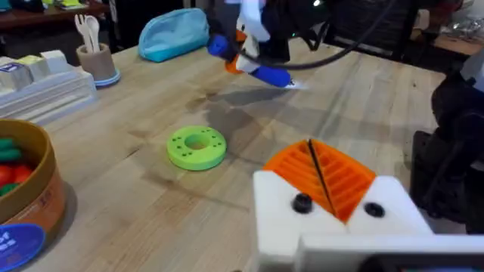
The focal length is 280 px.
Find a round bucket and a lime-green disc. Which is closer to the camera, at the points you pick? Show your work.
Round bucket: pixel (32, 204), depth: about 24.5 cm
Lime-green disc: pixel (195, 143), depth: about 43.4 cm
Depths: 24.5 < 43.4
Closer: round bucket
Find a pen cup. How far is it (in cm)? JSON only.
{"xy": [96, 61], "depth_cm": 52.6}
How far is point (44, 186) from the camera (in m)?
0.256
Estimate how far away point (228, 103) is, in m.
0.550
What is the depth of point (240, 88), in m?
0.608
